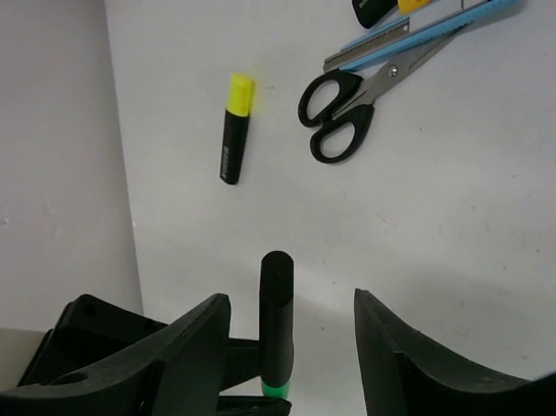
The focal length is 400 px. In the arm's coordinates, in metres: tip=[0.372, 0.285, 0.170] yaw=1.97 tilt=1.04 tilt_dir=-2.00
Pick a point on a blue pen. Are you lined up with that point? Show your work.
Blue pen: pixel (437, 29)
Going straight down, the gripper lands at: (291, 299)
Offset right in the image ≈ -0.019 m, after correcting for the viewing angle (in raw pixels, the point is right of the landing spot)
Offset up in the image ≈ 0.122 m
Image right, in the arm's axes = (cos(yaw), sin(yaw)) = (cos(1.97), sin(1.97)) = (-0.389, 0.921)
Image up, in the arm's axes = (-sin(yaw), cos(yaw)) = (-0.921, -0.389)
Move = offset right × image right + offset up × image up = -0.019 × (-0.389, 0.921) + 0.122 × (-0.921, -0.389) = (-0.105, -0.065) m
New position = tip + move = (0.372, 0.285) + (-0.105, -0.065) = (0.267, 0.220) m
Length of the move = √((-0.105)² + (-0.065)²) = 0.123 m
Lined up (within 0.02 m)? 0.123 ≥ 0.02, so no
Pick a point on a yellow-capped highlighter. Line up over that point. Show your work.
Yellow-capped highlighter: pixel (235, 127)
Going straight down, the gripper lands at: (291, 299)
Offset right in the image ≈ -0.226 m
Offset up in the image ≈ 0.088 m
Image right, in the arm's axes = (cos(yaw), sin(yaw)) = (cos(1.97), sin(1.97)) = (-0.389, 0.921)
Image up, in the arm's axes = (-sin(yaw), cos(yaw)) = (-0.921, -0.389)
Move = offset right × image right + offset up × image up = -0.226 × (-0.389, 0.921) + 0.088 × (-0.921, -0.389) = (0.007, -0.242) m
New position = tip + move = (0.372, 0.285) + (0.007, -0.242) = (0.379, 0.043) m
Length of the move = √(0.007² + (-0.242)²) = 0.242 m
Lined up before the move (within 0.02 m)? 0.242 ≥ 0.02, so no
